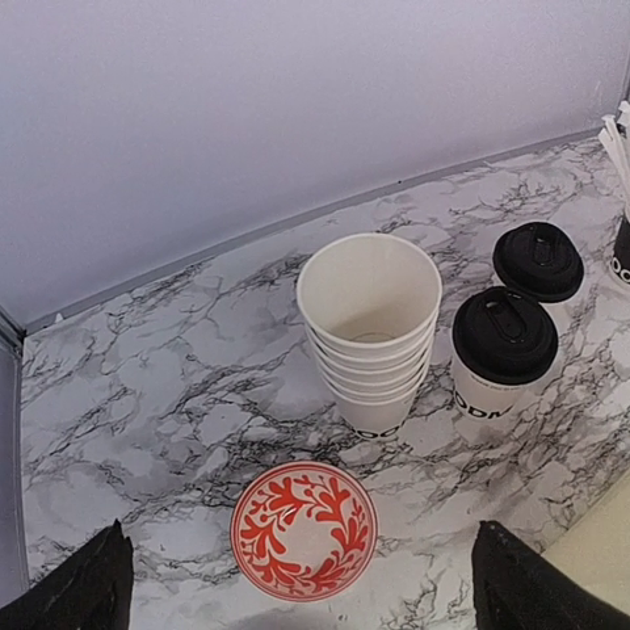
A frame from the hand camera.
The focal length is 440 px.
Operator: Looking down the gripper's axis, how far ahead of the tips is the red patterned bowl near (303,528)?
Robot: 7.4 in
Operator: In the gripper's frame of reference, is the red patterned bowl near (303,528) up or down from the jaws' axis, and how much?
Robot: 8.7 in down
